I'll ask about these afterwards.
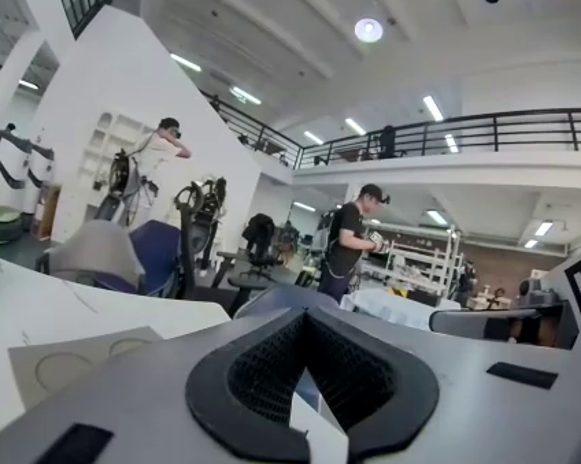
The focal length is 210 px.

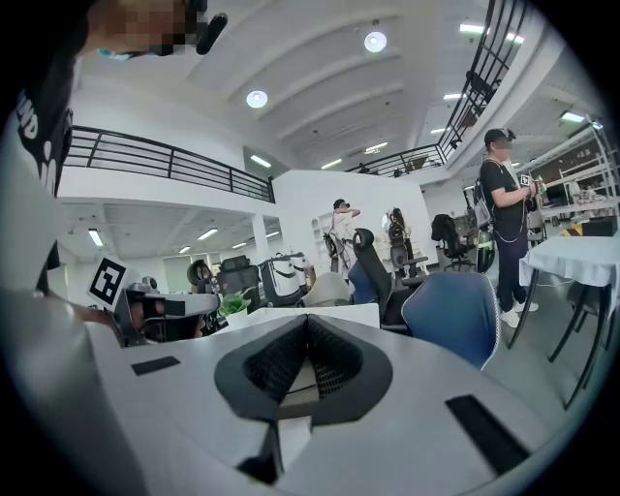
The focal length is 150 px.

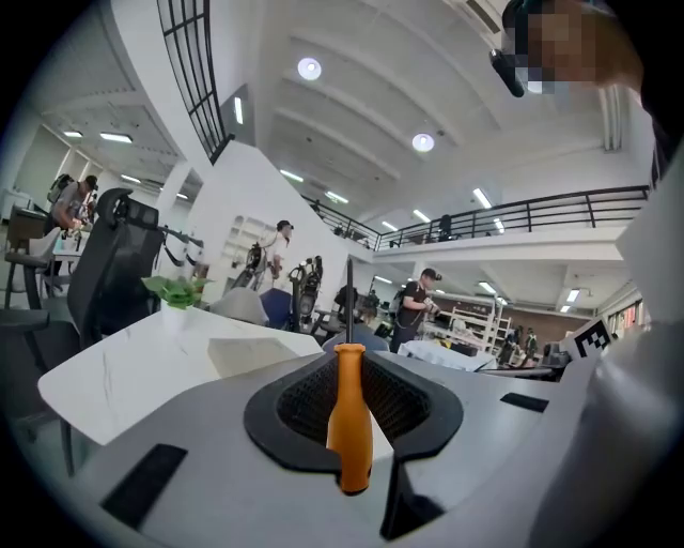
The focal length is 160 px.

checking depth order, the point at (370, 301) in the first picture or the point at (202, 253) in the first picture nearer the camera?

The point at (370, 301) in the first picture

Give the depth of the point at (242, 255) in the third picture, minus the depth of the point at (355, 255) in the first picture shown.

1.2 m

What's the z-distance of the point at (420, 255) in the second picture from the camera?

~2.5 m

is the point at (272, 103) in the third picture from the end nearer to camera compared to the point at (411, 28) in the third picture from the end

No

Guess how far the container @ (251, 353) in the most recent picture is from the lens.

~0.4 m

